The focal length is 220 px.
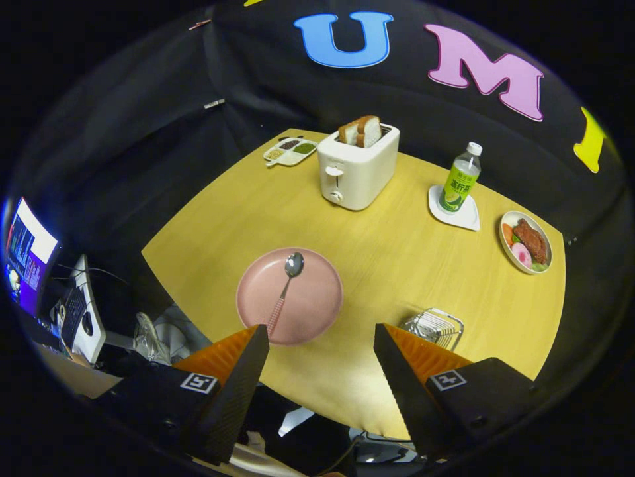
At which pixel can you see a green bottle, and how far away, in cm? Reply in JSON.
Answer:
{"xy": [462, 180], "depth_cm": 36.6}

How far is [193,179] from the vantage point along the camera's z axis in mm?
914

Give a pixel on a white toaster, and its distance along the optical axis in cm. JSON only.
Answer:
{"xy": [357, 173], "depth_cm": 39.6}

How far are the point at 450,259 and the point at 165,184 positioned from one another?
1.12 metres

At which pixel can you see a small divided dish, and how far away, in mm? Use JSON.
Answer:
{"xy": [289, 152], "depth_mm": 685}

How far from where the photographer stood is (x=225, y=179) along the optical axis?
65.1cm

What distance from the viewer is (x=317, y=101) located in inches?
25.88

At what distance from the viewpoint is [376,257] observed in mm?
418

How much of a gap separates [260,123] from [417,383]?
115.6 centimetres

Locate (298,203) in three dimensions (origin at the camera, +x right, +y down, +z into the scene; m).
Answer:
(-0.048, -0.102, 0.538)

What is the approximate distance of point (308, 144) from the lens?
2.311ft

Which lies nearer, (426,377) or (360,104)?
(426,377)

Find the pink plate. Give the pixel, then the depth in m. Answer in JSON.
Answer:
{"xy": [317, 311], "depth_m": 0.359}

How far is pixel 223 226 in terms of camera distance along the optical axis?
20.29 inches

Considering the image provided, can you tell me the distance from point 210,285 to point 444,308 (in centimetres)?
47.4

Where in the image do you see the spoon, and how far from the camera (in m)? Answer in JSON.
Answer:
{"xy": [286, 289], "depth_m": 0.391}

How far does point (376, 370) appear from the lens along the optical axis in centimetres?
28.3

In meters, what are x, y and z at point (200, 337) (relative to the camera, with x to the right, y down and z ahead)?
(-0.707, 0.664, 1.027)

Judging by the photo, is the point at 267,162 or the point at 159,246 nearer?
the point at 159,246

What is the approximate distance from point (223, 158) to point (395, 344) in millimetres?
1172

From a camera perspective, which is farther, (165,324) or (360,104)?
(165,324)

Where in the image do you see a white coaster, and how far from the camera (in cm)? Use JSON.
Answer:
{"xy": [463, 214], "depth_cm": 44.5}

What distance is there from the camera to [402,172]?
1.912 ft
